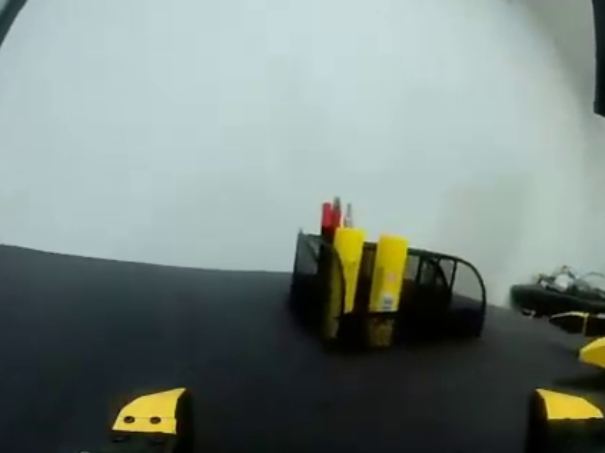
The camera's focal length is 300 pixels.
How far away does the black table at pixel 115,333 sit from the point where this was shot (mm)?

219

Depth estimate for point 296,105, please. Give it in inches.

26

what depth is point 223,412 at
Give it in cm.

15

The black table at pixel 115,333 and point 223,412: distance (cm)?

14

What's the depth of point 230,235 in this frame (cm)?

62

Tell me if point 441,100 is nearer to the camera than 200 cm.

yes

